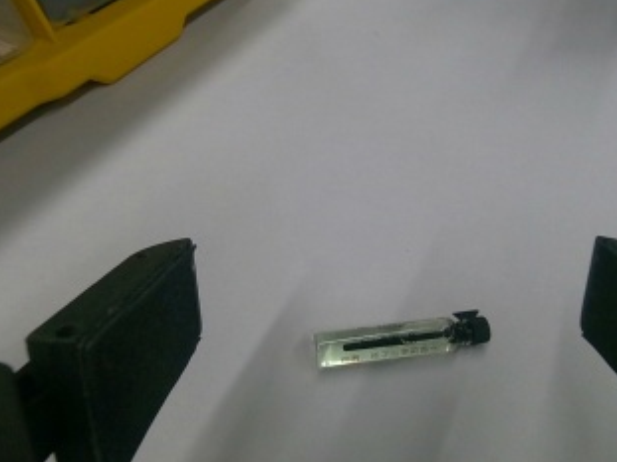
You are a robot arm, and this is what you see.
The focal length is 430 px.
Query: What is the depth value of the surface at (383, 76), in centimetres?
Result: about 21 cm
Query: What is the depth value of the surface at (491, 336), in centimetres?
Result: about 13 cm
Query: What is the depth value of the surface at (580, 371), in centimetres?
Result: about 12 cm
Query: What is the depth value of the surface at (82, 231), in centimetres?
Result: about 16 cm
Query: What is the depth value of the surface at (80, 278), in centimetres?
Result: about 15 cm
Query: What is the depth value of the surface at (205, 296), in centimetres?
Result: about 14 cm
